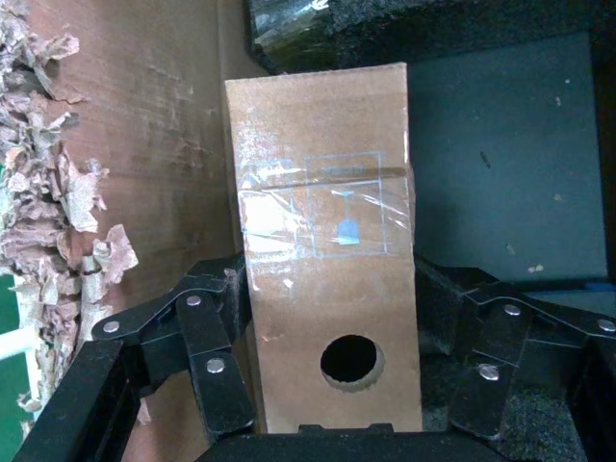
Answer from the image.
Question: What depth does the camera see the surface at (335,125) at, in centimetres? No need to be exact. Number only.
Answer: 13

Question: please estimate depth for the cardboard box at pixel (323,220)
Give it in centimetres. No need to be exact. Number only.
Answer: 14

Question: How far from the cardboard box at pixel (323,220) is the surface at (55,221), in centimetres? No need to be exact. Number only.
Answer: 10

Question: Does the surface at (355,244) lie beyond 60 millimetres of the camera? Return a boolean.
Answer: true

